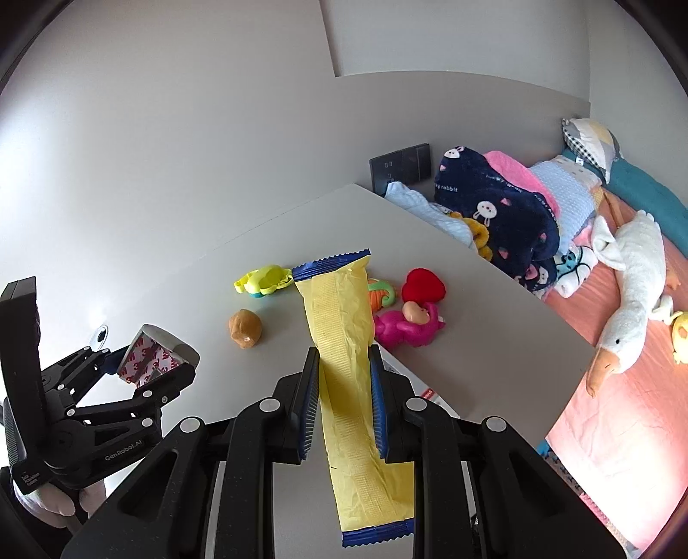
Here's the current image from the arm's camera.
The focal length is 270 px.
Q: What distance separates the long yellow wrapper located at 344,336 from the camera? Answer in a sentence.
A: The depth of the long yellow wrapper located at 344,336 is 5 in.
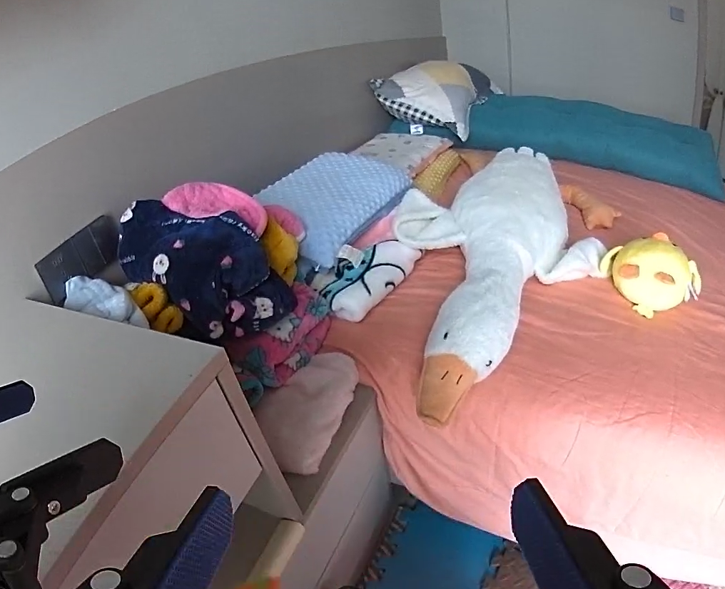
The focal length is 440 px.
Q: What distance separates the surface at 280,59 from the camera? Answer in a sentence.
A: The depth of the surface at 280,59 is 44 in.
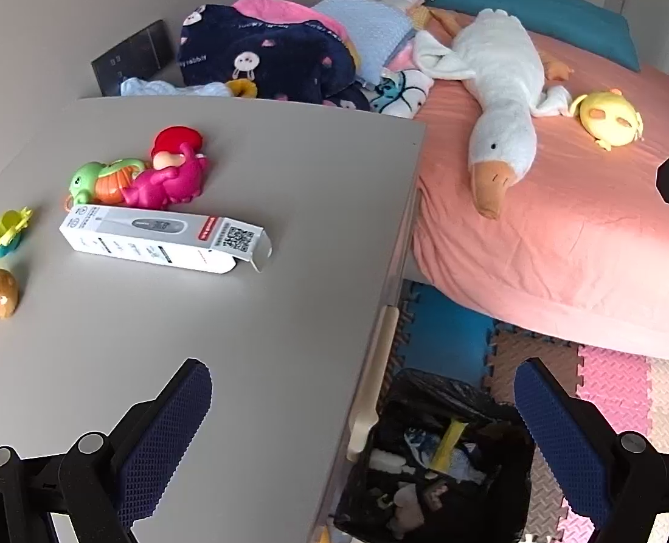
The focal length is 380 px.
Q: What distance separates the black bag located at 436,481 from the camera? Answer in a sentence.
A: The depth of the black bag located at 436,481 is 29 in.
